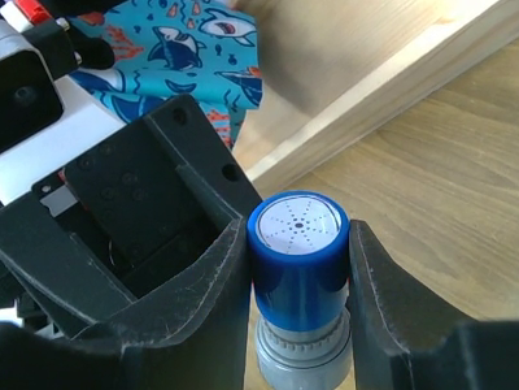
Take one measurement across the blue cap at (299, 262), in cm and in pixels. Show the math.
True span ≈ 3.8 cm
Endpoints: (299, 191), (299, 330)
Apparent span = 330 - 191 = 139 px
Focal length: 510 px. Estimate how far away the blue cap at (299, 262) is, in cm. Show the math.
Depth = focal length · true span / apparent span = 510 · 3.8 / 139 = 13.9 cm
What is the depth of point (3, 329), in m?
0.034
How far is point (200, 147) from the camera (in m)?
0.213
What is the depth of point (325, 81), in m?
0.540
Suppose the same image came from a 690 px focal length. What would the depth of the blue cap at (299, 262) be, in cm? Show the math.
Depth = focal length · true span / apparent span = 690 · 3.8 / 139 = 18.9 cm
